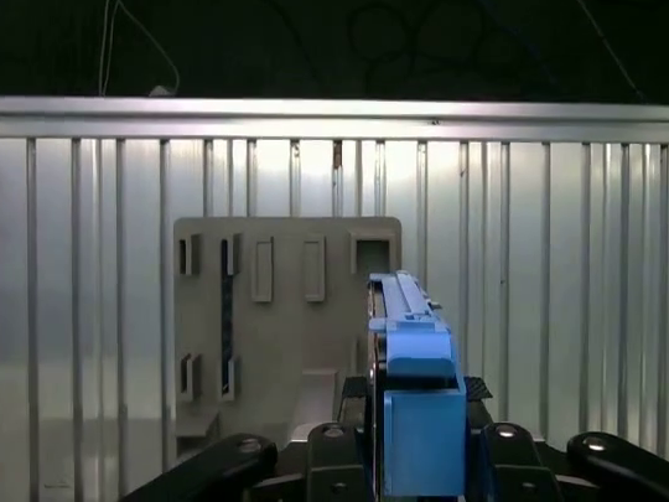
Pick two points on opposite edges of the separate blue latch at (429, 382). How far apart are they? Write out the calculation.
True size: about 2.1 cm
Edge pixels: (383, 387), (462, 380)
Size in pixels = sqrt((462 - 383)^2 + (387 - 380)^2) = 79 px
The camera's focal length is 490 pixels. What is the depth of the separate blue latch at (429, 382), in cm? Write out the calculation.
Distance = focal length * true size / size in pixels = 490 * 2.1 / 79 = 13.0 cm
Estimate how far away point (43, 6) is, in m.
1.265
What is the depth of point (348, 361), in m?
0.453
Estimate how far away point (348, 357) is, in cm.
45.3
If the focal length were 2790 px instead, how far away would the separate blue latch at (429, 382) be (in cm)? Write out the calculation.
Distance = focal length * true size / size in pixels = 2790 * 2.1 / 79 = 74.2 cm
